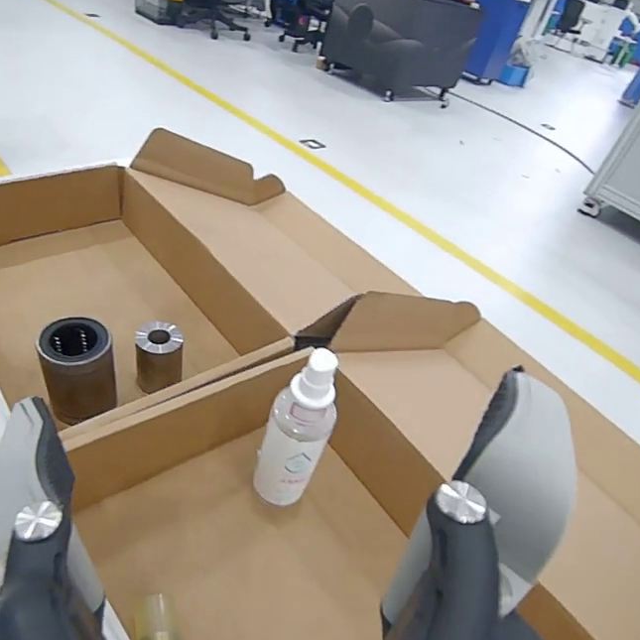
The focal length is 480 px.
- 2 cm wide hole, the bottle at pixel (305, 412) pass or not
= Nope.
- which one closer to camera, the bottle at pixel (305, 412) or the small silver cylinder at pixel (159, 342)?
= bottle
